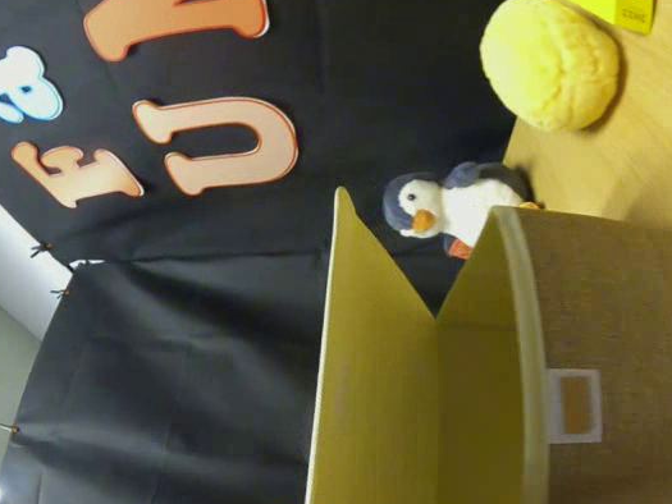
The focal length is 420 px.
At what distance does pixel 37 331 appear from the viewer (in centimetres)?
224.9

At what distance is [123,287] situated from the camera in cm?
114.6

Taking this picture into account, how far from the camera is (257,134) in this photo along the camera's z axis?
0.802 metres

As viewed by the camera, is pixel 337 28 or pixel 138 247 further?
pixel 138 247

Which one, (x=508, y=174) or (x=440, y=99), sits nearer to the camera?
(x=508, y=174)

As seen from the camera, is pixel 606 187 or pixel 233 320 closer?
pixel 606 187

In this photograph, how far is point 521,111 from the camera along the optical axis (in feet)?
1.201

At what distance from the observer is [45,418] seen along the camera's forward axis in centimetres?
88.5

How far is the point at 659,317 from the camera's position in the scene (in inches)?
6.84

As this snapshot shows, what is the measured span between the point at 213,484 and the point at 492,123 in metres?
1.019

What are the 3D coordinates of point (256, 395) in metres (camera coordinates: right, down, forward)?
(-0.179, 0.368, 0.878)

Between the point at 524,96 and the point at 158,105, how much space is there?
0.655 metres

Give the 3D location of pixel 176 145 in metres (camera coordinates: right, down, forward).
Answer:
(-0.327, -0.274, 0.823)

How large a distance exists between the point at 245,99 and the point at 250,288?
1.850 ft

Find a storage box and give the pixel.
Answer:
[659,488]

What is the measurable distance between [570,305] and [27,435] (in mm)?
1319

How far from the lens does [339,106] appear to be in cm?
74.0

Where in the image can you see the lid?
(373, 372)

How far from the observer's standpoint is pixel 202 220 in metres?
1.049
